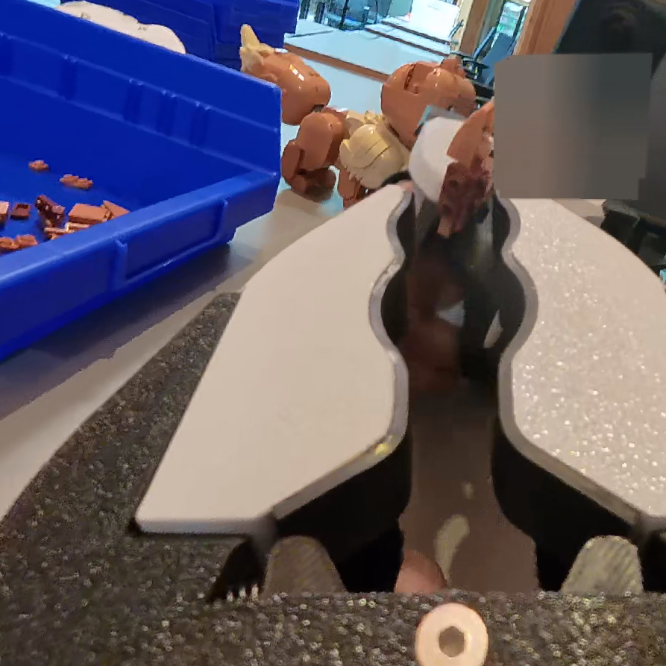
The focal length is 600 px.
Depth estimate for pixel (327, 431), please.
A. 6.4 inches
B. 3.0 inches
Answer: B.
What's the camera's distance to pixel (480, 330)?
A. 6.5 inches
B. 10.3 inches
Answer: B.
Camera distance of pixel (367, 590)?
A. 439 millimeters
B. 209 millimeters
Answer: B.
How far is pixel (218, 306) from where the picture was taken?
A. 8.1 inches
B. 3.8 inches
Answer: B.
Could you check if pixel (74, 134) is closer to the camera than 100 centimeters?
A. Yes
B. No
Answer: A.
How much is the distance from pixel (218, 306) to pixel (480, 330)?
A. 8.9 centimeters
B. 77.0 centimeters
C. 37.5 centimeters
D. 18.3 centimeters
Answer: D.
